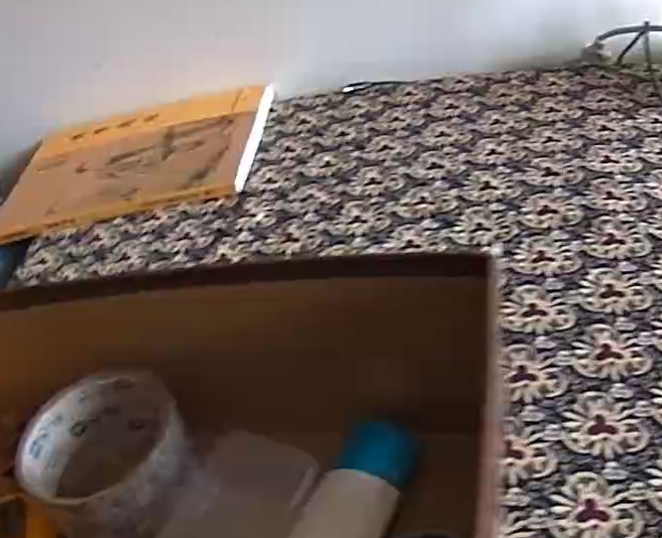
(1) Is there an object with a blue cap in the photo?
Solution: Yes, there is.
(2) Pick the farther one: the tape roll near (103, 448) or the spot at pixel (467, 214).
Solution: the spot at pixel (467, 214)
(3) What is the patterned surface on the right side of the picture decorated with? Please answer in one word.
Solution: Flowers
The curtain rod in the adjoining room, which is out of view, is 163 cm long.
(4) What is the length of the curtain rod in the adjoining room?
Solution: 163 cm
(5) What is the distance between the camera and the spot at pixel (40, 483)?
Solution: approximately 12.9 inches
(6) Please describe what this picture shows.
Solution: The picture shows an open box holding a roll of tape and a pale object with a blue cap, with an orange and brown book-like item lying behind it on a floral-patterned surface.
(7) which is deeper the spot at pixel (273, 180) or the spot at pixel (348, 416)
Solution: the spot at pixel (273, 180)
